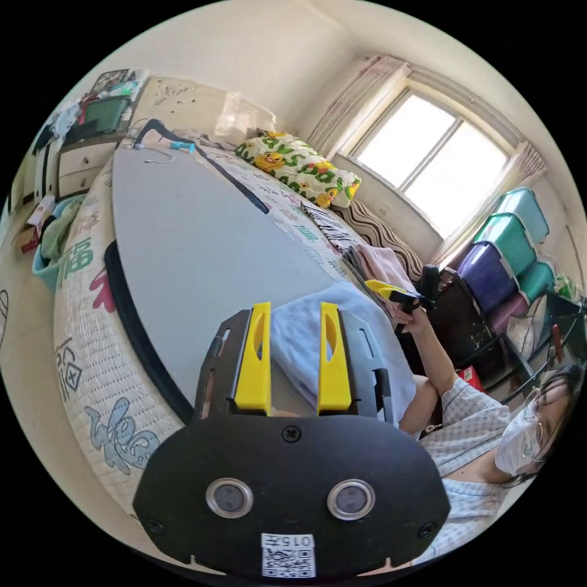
[request] Is the surface at (x=174, y=373) nearer the camera than the surface at (x=168, y=291) is?
(A) Yes
(B) No
[reply] A
[request] Is the surface at (x=394, y=224) nearer the camera than the surface at (x=340, y=256) is?
(A) Yes
(B) No
[reply] B
[request] Is the surface at (x=257, y=169) nearer the camera than the surface at (x=356, y=222) is?
(A) No
(B) Yes
[reply] B
[request] Looking at this photo, what's the depth of the surface at (x=186, y=244)?
(A) 12.6 centimeters
(B) 6.0 centimeters
(C) 26.3 centimeters
(D) 2.9 centimeters
[reply] C
[request] Based on this photo, what's the distance between the surface at (x=340, y=256) and the surface at (x=168, y=291)?
(A) 121.0 centimeters
(B) 85.7 centimeters
(C) 60.7 centimeters
[reply] C
